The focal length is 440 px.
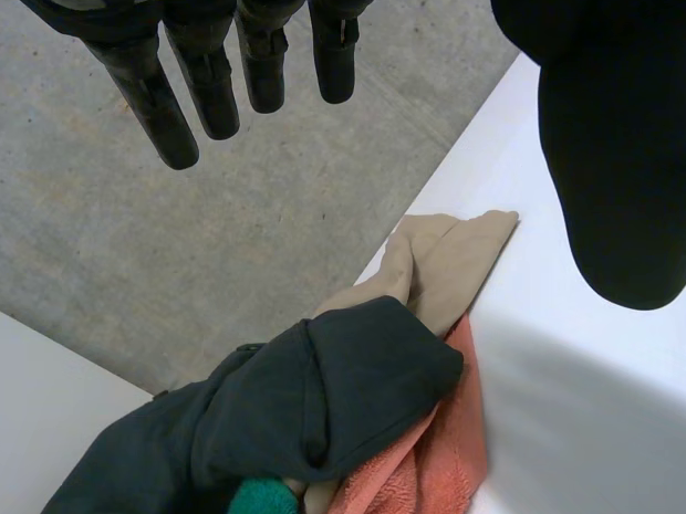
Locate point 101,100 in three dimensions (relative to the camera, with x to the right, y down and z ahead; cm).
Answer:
(-31.8, -20.7, 57.1)

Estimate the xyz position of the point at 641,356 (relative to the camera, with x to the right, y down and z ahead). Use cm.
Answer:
(15.1, 5.1, 21.7)

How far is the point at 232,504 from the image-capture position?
0.276 m

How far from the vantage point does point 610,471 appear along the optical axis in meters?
0.197

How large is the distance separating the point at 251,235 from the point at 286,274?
3.03 inches

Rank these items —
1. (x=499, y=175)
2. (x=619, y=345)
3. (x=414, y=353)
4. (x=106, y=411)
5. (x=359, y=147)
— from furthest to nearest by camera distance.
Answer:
1. (x=359, y=147)
2. (x=106, y=411)
3. (x=499, y=175)
4. (x=414, y=353)
5. (x=619, y=345)

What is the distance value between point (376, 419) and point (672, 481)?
139 mm

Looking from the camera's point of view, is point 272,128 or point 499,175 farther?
point 272,128

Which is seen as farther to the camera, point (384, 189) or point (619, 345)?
point (384, 189)

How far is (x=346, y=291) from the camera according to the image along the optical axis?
1.581 feet

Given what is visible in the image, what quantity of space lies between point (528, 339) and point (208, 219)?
0.471 metres

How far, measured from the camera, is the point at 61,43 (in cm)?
55.2

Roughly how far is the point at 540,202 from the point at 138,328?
21.51 inches

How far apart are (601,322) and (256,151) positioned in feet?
1.638

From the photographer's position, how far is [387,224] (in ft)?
2.225

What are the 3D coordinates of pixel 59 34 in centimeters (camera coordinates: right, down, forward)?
(-36.1, -28.3, 55.1)

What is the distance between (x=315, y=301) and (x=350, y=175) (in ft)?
0.653

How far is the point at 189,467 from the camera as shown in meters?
0.290

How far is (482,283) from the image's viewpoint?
36.9 cm

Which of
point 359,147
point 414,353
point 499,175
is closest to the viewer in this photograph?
point 414,353

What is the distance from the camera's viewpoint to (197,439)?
0.294 meters

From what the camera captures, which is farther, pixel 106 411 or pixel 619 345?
pixel 106 411

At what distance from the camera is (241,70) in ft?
1.968
